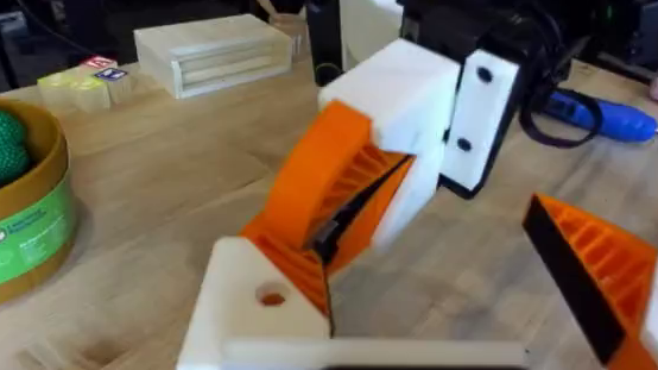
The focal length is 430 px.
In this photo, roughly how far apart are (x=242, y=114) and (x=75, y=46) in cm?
115.6

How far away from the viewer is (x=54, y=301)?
1.037 ft

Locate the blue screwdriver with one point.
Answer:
(599,113)

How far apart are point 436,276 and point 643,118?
42.5cm

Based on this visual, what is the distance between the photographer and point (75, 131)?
483 millimetres

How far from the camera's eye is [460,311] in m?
0.351

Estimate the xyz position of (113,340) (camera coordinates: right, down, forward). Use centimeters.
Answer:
(-14.9, 10.7, 29.8)

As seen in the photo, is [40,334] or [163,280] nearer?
[40,334]

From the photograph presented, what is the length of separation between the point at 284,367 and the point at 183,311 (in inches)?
10.02

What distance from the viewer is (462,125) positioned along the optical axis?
20.5 cm

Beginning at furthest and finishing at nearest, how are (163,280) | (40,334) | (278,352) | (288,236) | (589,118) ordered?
1. (589,118)
2. (163,280)
3. (40,334)
4. (288,236)
5. (278,352)

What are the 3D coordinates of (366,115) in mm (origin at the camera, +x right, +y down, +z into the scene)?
(14, -25, 160)

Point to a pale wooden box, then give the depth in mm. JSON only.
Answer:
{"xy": [208, 50], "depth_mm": 579}

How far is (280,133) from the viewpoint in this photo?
52.5 cm

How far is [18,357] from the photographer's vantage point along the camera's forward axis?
28.2 centimetres

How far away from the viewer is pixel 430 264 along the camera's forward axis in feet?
1.266

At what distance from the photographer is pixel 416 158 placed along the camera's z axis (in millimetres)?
209

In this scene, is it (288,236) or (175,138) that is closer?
(288,236)

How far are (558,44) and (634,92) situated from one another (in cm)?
66.9
